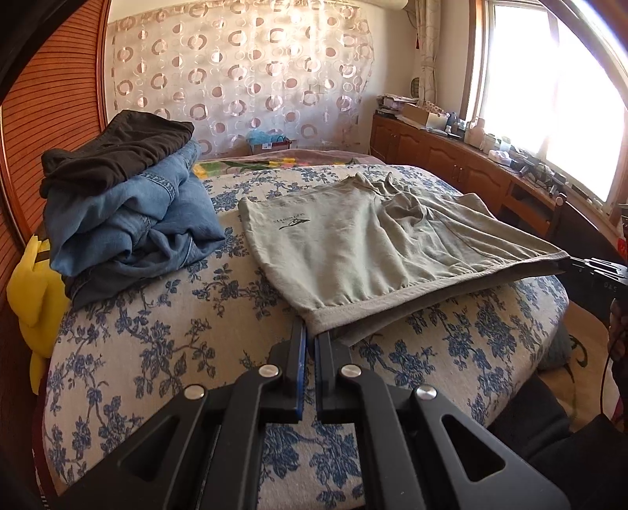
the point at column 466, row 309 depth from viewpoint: 0.20m
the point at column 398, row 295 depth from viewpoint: 0.14m
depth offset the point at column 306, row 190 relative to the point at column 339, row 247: 0.13m
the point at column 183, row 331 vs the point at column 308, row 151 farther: the point at column 308, row 151
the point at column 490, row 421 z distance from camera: 0.12m
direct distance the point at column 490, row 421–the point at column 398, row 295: 0.13m
